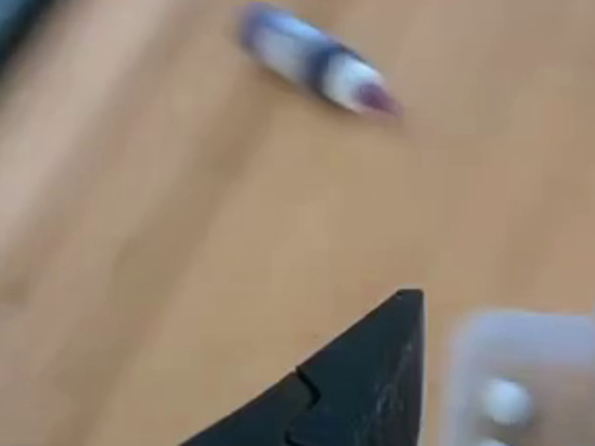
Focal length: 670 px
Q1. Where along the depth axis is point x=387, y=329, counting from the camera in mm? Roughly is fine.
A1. around 86 millimeters

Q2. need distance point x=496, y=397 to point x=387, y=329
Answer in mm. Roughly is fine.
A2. around 202 millimeters

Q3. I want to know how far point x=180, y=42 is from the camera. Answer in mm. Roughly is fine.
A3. around 489 millimeters

